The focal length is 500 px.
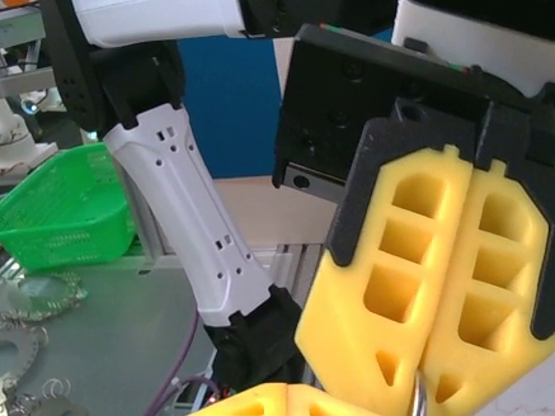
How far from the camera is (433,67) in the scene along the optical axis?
0.125m

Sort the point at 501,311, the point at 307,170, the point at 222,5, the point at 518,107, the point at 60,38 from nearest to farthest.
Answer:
the point at 501,311
the point at 518,107
the point at 307,170
the point at 222,5
the point at 60,38

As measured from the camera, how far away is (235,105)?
700 millimetres

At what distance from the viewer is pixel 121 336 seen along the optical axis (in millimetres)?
667

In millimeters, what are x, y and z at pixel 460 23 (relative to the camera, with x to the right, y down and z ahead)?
(47, -47, 128)

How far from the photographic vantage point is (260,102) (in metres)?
0.689

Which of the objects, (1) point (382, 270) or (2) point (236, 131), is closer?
(1) point (382, 270)

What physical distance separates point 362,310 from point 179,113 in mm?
357

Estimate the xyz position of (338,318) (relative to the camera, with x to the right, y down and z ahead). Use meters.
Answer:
(0.012, 0.022, 0.098)

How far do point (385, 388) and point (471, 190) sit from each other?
0.047m

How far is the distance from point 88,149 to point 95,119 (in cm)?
75.9

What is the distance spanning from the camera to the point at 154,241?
0.829 m

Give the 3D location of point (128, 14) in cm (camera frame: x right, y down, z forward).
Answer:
(-9.6, -12.4, 32.6)

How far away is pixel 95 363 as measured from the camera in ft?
2.064

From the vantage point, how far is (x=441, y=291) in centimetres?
10.0

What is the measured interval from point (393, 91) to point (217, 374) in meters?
0.392

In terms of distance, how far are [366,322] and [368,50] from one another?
6.8cm

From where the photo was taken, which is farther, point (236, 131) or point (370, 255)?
point (236, 131)

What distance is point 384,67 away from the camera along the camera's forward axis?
0.405 feet

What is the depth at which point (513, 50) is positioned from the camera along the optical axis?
0.424 feet

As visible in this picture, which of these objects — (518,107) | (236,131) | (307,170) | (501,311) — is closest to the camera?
(501,311)

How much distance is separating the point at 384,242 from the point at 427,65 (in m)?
0.049

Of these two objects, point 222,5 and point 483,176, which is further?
point 222,5
